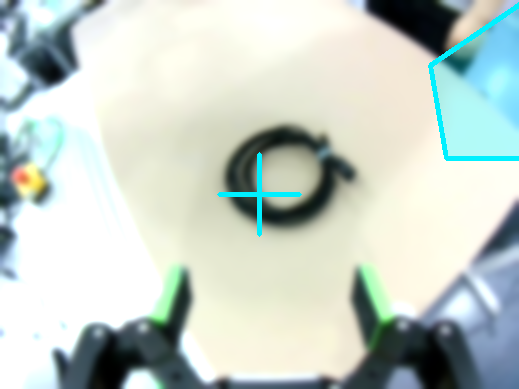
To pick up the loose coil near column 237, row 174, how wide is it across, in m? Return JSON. {"answer_m": 0.152}
